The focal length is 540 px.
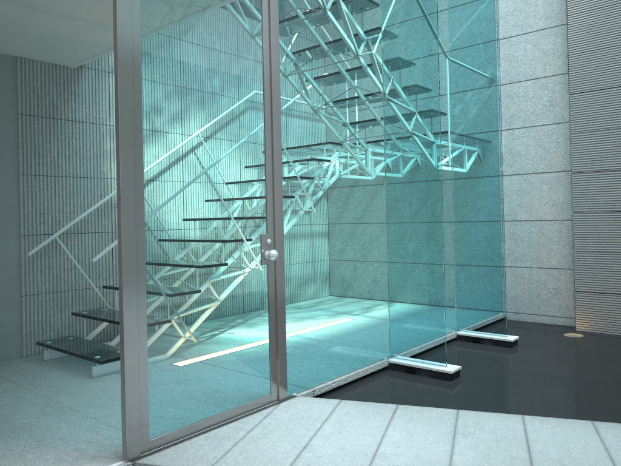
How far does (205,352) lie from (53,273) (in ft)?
6.56

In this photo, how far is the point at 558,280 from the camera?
4.48m

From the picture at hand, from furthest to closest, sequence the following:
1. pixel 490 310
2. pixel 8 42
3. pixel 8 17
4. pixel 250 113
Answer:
pixel 490 310, pixel 8 42, pixel 8 17, pixel 250 113

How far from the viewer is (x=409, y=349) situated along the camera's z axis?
3251 mm

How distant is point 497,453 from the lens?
196 cm

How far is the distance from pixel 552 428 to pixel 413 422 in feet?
1.83

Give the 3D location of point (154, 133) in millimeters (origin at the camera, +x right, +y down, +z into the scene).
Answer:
(-609, -316, 2096)

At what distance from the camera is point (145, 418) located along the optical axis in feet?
6.67

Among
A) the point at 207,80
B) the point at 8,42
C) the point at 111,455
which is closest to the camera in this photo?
the point at 111,455

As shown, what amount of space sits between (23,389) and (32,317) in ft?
2.78

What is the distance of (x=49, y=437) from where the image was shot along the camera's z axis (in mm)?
2216

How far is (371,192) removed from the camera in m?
3.23

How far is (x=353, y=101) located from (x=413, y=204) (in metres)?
0.71

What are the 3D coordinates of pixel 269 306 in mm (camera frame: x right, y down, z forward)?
(-194, 435, 2550)

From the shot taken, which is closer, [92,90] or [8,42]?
[8,42]

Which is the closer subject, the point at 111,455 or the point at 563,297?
the point at 111,455

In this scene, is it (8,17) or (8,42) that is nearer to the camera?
(8,17)

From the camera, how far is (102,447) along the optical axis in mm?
2101

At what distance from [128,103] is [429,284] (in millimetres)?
1980

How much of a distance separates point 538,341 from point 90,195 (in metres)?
3.45

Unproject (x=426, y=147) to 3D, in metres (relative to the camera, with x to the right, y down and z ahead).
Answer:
(0.68, -0.39, 3.17)

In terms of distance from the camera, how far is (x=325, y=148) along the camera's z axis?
114 inches

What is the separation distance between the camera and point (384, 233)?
3327 mm
